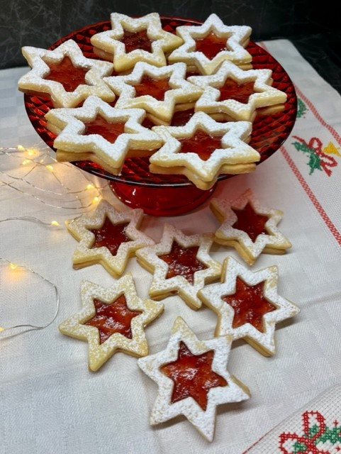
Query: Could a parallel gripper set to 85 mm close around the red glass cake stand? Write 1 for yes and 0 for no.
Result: 0
